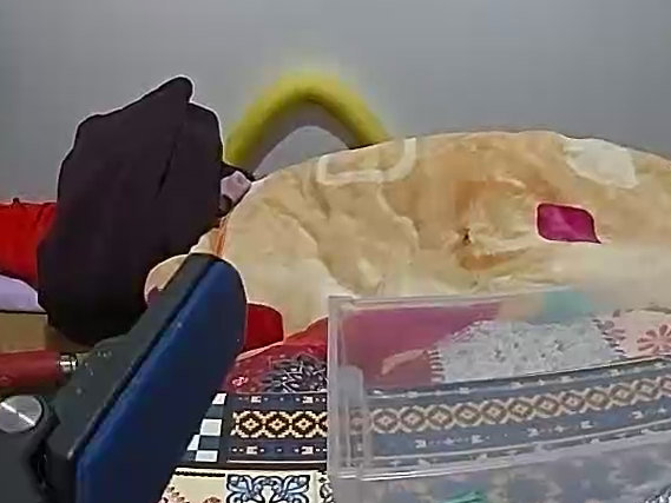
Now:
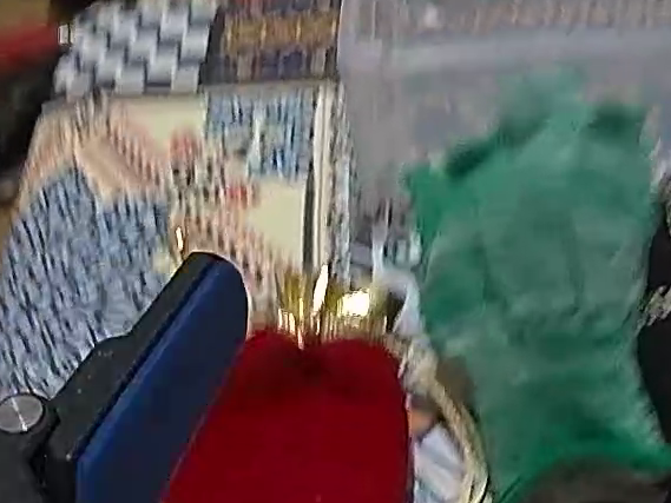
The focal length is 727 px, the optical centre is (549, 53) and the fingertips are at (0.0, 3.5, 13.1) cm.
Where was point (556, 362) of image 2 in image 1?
out of view
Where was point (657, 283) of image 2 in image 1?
out of view
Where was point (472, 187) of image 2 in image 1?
out of view
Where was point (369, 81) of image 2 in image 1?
[349, 485]
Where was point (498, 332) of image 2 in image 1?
out of view
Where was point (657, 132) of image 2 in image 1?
out of view
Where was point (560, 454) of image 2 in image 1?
out of view
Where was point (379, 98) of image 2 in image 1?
[356, 492]
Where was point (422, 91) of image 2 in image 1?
[387, 483]
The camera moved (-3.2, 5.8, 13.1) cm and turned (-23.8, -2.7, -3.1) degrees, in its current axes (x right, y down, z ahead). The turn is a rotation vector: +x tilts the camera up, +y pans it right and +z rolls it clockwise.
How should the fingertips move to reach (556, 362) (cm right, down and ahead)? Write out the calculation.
Match in image 1: out of view, so can't triangulate
Depth ~ 17.1 cm
Right of the camera ~ 0.2 cm
Down from the camera ~ 7.8 cm
Offset = (right, down, depth) - fingertips = (0.2, 7.8, 17.1) - (0.0, 3.5, 13.1) = (0.2, 4.3, 4.0) cm
Would closing now pinch that exact spot? no
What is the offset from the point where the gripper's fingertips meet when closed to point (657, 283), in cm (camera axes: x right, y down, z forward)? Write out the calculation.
Match in image 1: out of view, so can't triangulate
Depth ~ 20.4 cm
Right of the camera ~ 3.2 cm
Down from the camera ~ 6.7 cm
Offset = (right, down, depth) - fingertips = (3.2, 6.7, 20.4) - (0.0, 3.5, 13.1) = (3.2, 3.2, 7.3) cm
Would closing now pinch that exact spot? no
